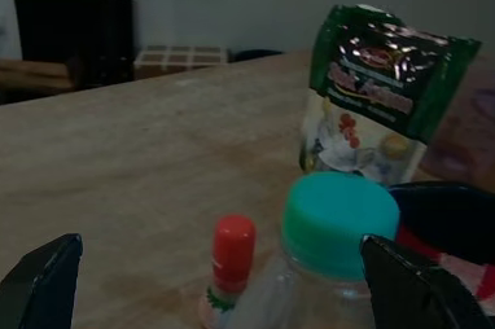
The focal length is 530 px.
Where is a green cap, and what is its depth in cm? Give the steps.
Position in the image: (334, 207)
Endpoints: (286, 211), (392, 238)
Apparent size = √((392 - 286)² + (238 - 211)²) = 109 px
Physical size ≈ 3.0 cm
Distance from the camera = focal length × physical size / apparent size = 530 × 3.0 / 109 = 14.6 cm
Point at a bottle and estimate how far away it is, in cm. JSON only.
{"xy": [235, 237], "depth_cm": 35.3}
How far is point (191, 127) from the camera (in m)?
0.684
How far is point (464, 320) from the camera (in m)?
0.076
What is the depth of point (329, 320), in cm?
15.5
